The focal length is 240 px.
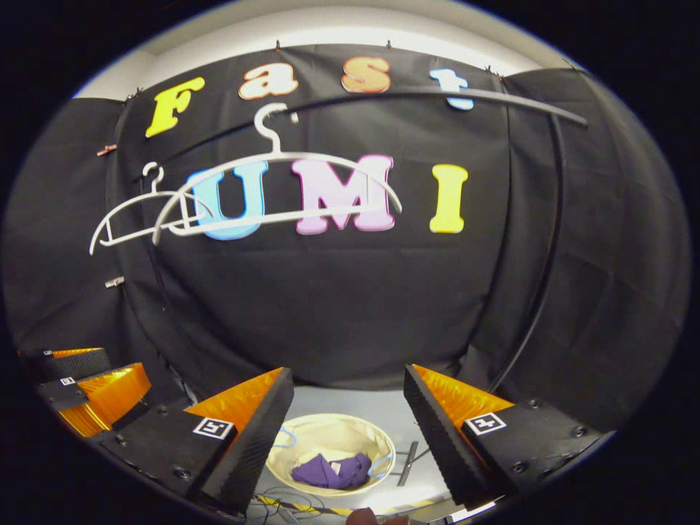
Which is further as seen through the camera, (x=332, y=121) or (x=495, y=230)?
(x=495, y=230)

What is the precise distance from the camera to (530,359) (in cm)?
73.8

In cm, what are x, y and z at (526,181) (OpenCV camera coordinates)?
(79.1, -41.7, 75.9)

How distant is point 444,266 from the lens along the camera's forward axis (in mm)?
908

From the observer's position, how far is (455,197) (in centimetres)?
82.2

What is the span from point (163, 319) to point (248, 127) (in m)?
0.965

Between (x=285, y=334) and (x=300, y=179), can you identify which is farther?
(x=285, y=334)

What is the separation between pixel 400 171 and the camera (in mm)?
765

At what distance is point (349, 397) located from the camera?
1006mm

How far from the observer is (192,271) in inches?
29.71

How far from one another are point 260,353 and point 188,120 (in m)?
1.162

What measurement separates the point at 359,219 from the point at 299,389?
102.5 cm

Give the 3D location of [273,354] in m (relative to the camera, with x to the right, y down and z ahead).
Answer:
(-0.343, 0.464, 0.933)

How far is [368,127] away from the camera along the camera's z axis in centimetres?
69.9

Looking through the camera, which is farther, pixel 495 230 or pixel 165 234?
pixel 495 230

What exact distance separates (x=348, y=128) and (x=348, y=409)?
136.5 centimetres

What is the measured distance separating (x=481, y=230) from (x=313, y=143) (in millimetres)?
780

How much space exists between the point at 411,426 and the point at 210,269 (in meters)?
1.167

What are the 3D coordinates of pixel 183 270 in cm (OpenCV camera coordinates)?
(-64.9, 3.0, 74.4)

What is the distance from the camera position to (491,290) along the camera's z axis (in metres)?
1.021

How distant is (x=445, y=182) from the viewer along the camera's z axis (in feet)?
2.617
